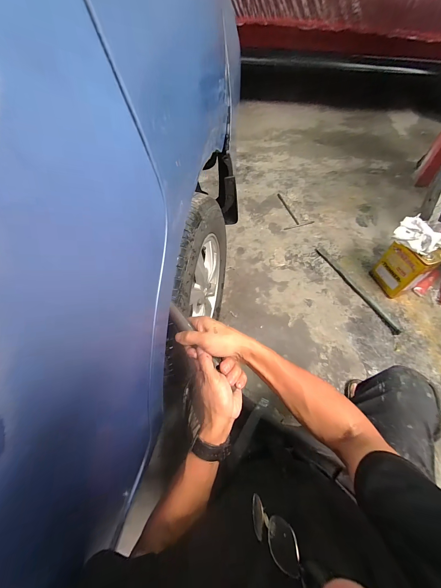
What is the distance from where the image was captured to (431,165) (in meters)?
1.369

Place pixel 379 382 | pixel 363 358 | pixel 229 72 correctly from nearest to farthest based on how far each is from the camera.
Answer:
pixel 379 382, pixel 229 72, pixel 363 358

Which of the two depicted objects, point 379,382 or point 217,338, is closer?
point 217,338

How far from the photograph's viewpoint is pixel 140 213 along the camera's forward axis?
27.0 centimetres

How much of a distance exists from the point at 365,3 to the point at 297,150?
2.766 feet

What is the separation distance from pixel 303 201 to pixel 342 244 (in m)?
0.394

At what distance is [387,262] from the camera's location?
3.617ft

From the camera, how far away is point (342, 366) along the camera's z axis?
0.971 m

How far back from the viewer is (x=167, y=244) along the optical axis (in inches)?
13.69

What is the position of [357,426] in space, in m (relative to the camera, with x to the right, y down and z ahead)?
(0.207, 0.198, 0.356)

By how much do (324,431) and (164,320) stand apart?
0.307 metres

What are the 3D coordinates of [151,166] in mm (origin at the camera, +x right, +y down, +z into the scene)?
(-80, -148, 279)

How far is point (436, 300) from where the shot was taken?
44.35 inches

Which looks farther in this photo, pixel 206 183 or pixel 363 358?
pixel 206 183

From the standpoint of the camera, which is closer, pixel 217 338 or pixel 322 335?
pixel 217 338

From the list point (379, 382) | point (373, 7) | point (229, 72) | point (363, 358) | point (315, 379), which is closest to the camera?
point (315, 379)

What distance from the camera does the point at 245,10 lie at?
1.585 metres

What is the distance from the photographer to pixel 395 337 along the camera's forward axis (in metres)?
1.035

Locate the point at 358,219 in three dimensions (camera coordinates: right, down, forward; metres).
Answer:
(0.871, -0.474, 1.475)

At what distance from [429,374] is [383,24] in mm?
2169

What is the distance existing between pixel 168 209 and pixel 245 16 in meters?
2.199

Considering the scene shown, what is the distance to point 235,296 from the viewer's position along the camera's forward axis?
1.200 metres

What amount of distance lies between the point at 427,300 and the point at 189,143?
1324 millimetres
